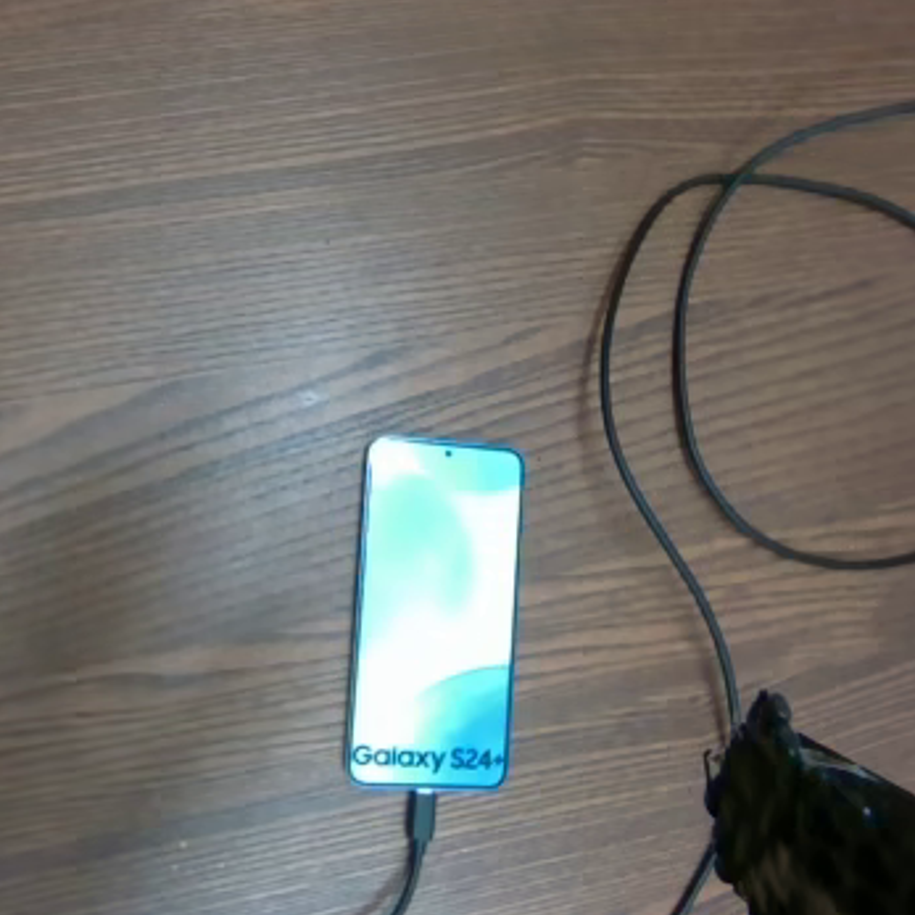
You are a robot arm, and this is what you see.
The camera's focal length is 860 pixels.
<question>Tell the distance of the fingers tips to the phone @ (431,684).
Options: 0.488 m | 0.307 m</question>
<answer>0.307 m</answer>
